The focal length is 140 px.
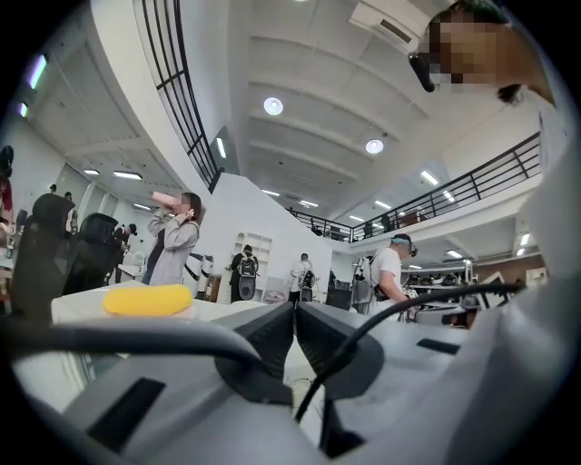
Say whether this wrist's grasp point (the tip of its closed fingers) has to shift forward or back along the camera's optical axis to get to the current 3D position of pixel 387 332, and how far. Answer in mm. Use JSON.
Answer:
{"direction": "back", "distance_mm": 63}

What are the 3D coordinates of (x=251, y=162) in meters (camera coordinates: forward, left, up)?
(5.431, 1.756, 3.082)

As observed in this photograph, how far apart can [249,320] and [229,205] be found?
4042 millimetres

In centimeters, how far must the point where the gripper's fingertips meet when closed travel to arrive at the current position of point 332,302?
204.7

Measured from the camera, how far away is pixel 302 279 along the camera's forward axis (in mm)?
2886

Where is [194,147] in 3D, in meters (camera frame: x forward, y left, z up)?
(2.426, 2.201, 1.944)

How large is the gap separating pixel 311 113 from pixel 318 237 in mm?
3930

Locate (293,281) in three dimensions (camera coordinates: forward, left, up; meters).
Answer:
(3.018, -0.053, -1.131)

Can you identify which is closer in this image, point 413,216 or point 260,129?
point 413,216

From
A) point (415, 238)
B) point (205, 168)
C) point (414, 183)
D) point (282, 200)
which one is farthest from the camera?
point (282, 200)

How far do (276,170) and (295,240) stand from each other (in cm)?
356.8

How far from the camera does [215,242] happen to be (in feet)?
10.717

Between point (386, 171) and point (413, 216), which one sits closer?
point (413, 216)

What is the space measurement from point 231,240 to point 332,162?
179.22 inches

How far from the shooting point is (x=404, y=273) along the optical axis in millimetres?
3221

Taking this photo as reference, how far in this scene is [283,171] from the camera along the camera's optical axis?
18.534ft

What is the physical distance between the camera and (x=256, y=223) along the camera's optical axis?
367.2 cm

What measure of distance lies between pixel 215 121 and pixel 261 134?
6.157ft

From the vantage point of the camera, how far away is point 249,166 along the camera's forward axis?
556.8 cm

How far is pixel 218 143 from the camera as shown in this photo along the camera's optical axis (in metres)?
3.590

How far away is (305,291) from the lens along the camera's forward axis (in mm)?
2766

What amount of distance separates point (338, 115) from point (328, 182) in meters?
2.692

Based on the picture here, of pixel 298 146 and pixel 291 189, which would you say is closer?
pixel 298 146

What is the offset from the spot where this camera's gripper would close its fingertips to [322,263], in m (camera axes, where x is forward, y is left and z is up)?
(3.779, -0.912, -0.862)

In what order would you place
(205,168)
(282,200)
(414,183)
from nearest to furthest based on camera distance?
(205,168) < (414,183) < (282,200)

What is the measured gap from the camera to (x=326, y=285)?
12.042ft

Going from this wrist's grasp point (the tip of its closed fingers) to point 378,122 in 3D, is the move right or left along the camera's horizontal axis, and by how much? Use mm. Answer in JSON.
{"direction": "right", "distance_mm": 2665}
